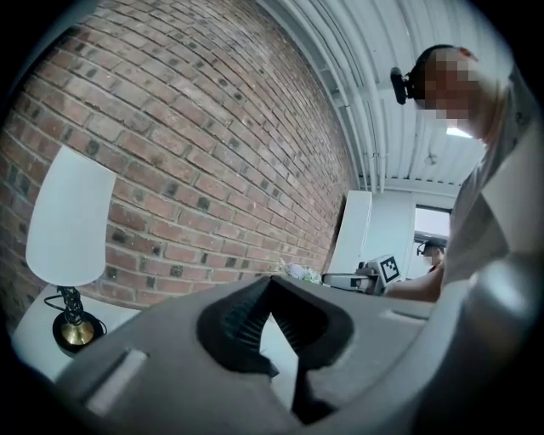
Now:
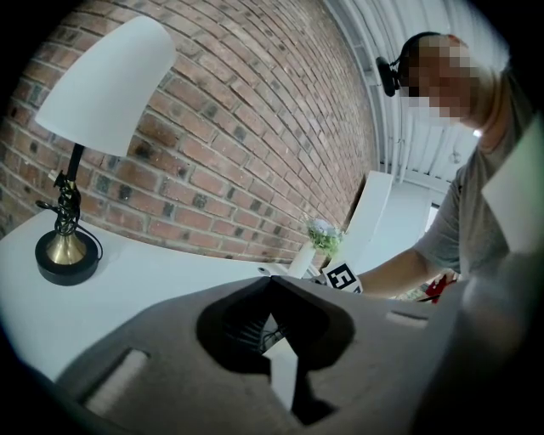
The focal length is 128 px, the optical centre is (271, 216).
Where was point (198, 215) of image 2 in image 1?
[177, 282]
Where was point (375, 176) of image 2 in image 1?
[354, 195]
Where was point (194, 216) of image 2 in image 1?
[174, 284]
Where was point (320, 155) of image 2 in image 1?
[291, 197]
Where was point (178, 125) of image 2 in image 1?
[143, 209]
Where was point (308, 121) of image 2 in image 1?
[274, 168]
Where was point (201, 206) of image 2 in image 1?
[178, 275]
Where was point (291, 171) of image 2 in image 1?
[262, 222]
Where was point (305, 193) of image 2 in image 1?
[281, 236]
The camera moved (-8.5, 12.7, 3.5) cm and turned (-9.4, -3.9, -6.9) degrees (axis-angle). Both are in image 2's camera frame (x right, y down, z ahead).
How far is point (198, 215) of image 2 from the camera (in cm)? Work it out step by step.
Same point in image 1: (177, 282)
Lens distortion: too large to triangulate
Estimated depth ≈ 35.8 cm
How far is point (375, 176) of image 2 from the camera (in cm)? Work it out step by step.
Same point in image 1: (354, 195)
Lens distortion: too large to triangulate
Estimated depth ≈ 117.6 cm
